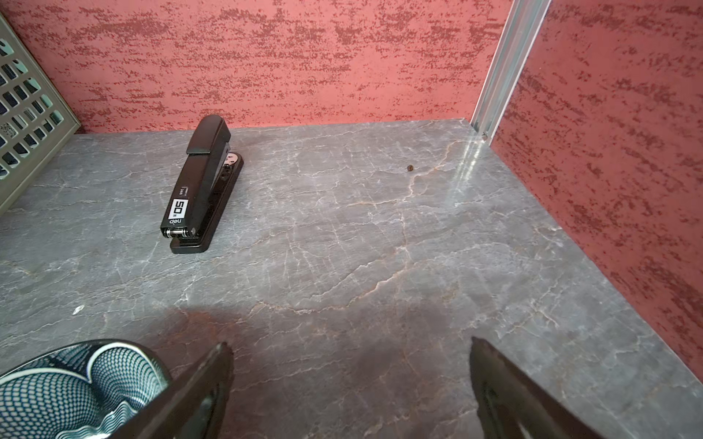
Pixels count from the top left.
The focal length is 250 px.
depth of the spot at pixel [365, 107]
Answer in mm. Answer in JSON. -> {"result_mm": 424}
Checking: how far is the spot at pixel [416, 130] from my camera right now, in mm? Answer in JSON. -> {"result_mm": 399}
Tell me the distance between the spot at pixel [204, 86] and the spot at pixel [543, 326]. Answer in mm. Answer in JSON. -> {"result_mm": 488}
Depth estimate for the spot at pixel [176, 148], please. Answer in mm. Answer in JSON. -> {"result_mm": 355}
So how far away from us is the spot at pixel [543, 326] in this picture, in mm? Answer in JSON. -> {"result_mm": 192}
How far off is the spot at pixel [457, 351] from whoever took this picture, in mm? Answer in JSON. -> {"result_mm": 180}
What depth does the camera see the spot at pixel [204, 86] at, in mm? Answer in JSON. -> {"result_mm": 373}
dist the spot at pixel [176, 148] to the spot at pixel [457, 351], in mm? Answer in JSON. -> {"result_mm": 413}
